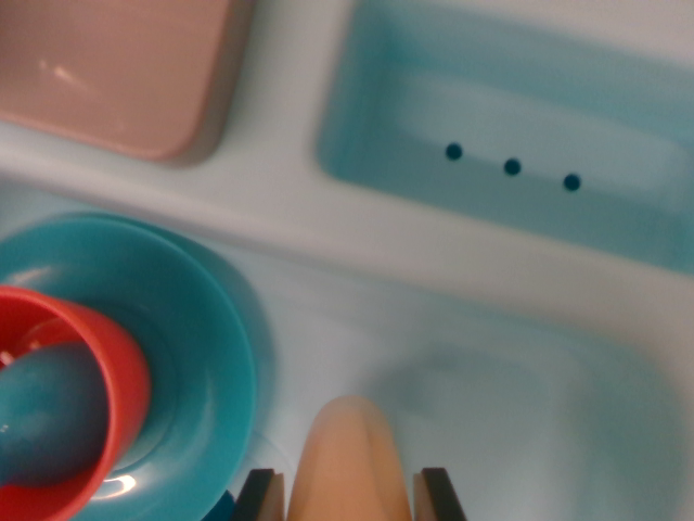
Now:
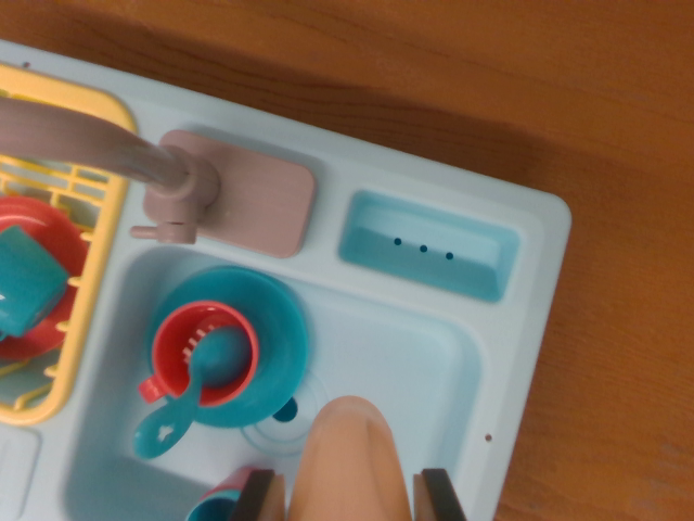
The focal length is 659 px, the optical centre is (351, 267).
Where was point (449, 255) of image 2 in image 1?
[572, 181]
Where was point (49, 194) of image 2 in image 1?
out of view
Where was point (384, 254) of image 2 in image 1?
[424, 180]
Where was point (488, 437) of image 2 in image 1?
out of view
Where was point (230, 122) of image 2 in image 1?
out of view
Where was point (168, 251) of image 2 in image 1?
out of view
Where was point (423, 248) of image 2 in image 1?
[512, 165]
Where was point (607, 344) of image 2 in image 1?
out of view
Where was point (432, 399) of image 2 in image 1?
[524, 495]
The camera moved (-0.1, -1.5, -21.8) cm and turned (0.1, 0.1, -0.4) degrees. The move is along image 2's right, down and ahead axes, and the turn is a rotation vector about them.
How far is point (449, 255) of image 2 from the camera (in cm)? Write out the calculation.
Same point in image 1: (572, 181)
Lens distortion: small
Without the rotation = (572, 181) rotated by (-0.1, -0.1, 0.4) degrees = (571, 184)
Parallax in x = 571 - 449 = 122 px
Pixels from centre = 571 - 351 = 220 px
Depth = (focal length × move right - pixels from centre × move ahead) / parallax = (659 × (-0.1) - 220 × (-21.8)) / 122 = (-65.9 - (-4796)) / 122 = 4730.1 / 122 = 38.8 cm
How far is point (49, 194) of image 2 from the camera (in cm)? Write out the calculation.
Same point in image 1: out of view, so can't triangulate
Depth ≈ 40.8 cm
